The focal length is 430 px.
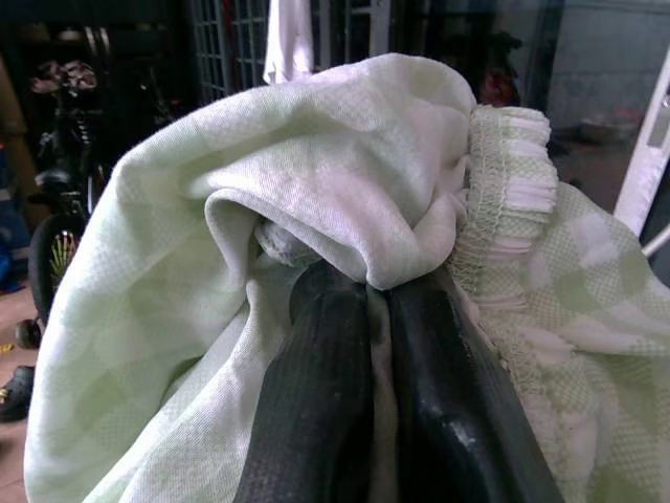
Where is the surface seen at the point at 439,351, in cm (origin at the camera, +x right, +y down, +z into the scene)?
(1.5, 1.5, 6.1)

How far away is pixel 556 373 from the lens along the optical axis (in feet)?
0.275

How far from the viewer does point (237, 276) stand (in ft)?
0.291

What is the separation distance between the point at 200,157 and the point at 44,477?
0.083m

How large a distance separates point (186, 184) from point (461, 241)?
58mm

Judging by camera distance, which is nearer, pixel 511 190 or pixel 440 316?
pixel 440 316

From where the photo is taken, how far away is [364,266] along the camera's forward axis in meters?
0.072

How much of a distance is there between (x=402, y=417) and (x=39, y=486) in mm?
90

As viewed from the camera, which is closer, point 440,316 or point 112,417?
point 440,316

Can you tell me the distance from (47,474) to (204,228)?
69 millimetres

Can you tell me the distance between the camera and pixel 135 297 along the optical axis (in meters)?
0.089

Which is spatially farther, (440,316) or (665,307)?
(665,307)

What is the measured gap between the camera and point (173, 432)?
82mm

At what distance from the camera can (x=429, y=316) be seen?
0.066 metres

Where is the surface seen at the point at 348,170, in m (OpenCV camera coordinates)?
(0.002, -0.013, 0.074)

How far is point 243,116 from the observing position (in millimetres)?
69

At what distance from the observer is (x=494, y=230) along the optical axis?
9.3 centimetres

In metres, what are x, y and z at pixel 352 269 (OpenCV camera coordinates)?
(0.003, 0.004, 0.073)

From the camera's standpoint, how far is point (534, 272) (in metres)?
0.095

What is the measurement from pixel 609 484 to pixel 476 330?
0.048 meters

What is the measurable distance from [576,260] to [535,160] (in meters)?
0.025
